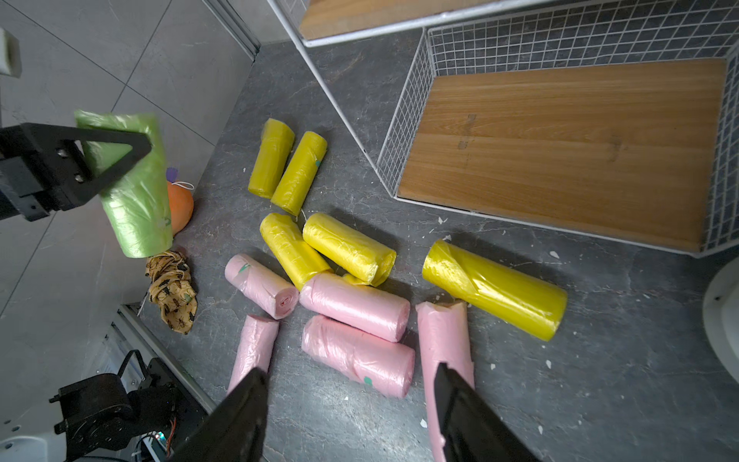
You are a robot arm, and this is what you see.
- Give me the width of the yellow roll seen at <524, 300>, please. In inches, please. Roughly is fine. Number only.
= 2
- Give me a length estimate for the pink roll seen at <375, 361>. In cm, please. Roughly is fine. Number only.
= 14
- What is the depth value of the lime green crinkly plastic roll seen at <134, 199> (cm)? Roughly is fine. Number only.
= 26
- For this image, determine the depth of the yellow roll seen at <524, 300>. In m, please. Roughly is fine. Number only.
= 0.24
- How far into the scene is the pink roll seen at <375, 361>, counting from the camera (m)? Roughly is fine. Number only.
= 0.29
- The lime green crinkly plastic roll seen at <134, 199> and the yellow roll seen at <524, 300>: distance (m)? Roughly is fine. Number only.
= 0.39
